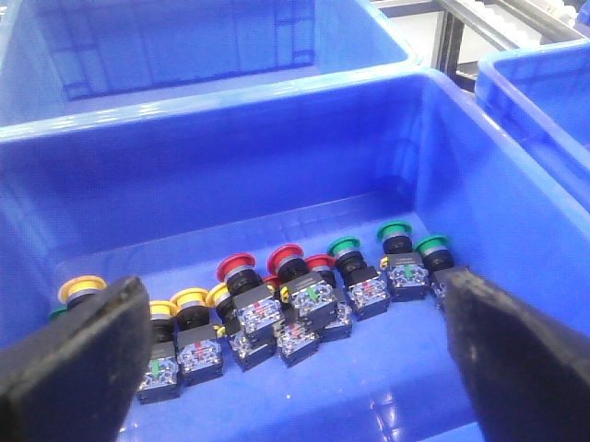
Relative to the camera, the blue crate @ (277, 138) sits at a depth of 0.445 m.
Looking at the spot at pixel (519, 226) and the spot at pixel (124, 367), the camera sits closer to the spot at pixel (124, 367).
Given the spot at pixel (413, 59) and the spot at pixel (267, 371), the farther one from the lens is the spot at pixel (413, 59).
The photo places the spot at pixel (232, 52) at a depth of 0.710 m.
